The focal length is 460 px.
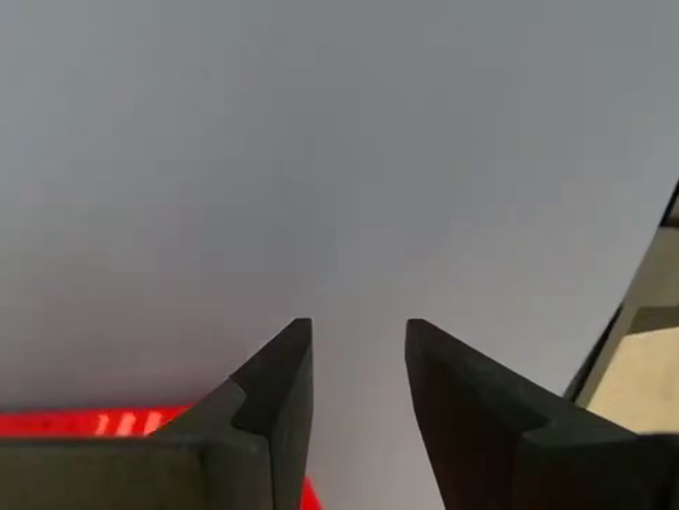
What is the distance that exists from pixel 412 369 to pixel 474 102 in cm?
7.0

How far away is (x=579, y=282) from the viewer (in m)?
0.151

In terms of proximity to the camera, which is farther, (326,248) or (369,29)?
(326,248)

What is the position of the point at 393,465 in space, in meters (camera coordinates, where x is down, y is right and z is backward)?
(0.079, 0.020, -0.171)

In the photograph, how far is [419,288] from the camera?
0.140m

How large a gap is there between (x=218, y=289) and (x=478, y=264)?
0.078 metres

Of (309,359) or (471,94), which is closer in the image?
(309,359)

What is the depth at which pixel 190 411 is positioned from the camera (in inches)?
2.45

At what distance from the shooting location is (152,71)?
102mm

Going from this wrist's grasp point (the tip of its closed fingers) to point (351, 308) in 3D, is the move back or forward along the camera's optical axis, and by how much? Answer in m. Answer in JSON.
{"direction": "forward", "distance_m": 0.029}

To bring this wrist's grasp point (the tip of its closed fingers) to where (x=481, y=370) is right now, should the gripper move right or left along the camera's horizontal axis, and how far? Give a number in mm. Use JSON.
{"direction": "right", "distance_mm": 18}

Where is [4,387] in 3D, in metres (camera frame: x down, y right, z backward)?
(0.039, -0.098, -0.128)

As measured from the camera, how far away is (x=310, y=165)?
118 millimetres

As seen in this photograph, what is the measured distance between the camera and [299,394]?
3.02 inches

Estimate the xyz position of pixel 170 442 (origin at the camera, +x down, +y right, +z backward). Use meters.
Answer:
(0.014, -0.013, -0.034)

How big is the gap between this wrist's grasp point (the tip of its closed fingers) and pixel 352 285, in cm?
2.8

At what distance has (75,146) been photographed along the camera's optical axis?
10.5 centimetres

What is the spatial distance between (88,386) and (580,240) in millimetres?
156

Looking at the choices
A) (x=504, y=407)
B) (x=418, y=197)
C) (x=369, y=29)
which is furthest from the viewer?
(x=418, y=197)

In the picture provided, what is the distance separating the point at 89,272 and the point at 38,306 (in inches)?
0.70

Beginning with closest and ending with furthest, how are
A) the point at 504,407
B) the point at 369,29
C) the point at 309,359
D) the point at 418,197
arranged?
the point at 504,407 < the point at 309,359 < the point at 369,29 < the point at 418,197

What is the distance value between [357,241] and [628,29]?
88mm

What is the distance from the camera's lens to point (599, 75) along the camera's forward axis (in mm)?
123

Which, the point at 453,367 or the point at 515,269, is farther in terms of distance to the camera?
the point at 515,269

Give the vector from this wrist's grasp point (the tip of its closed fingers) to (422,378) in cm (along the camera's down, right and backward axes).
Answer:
(0.4, 1.1, 1.8)

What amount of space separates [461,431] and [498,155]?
80 millimetres

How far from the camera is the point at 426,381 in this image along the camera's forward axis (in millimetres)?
88
